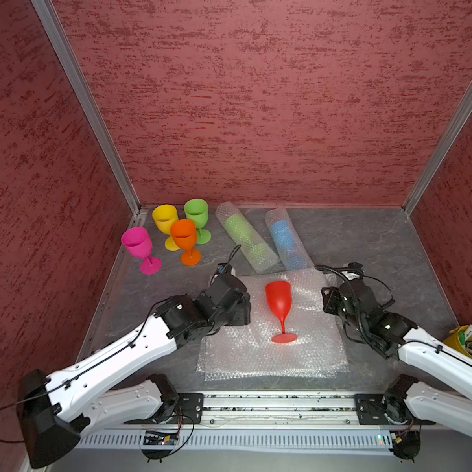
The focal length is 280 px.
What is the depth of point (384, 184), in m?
1.171
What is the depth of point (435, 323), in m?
0.918
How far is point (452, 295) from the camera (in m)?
0.996
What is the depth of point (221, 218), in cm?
110.8
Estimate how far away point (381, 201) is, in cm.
125.2
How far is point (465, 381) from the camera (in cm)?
47.1
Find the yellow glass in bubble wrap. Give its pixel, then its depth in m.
(164, 216), 1.014 m
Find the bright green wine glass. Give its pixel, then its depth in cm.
(196, 209), 103.9 cm
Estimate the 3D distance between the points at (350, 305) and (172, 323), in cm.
37.8
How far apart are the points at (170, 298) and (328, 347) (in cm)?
52.5
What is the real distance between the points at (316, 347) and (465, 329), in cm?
41.4
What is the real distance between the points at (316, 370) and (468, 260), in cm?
60.3
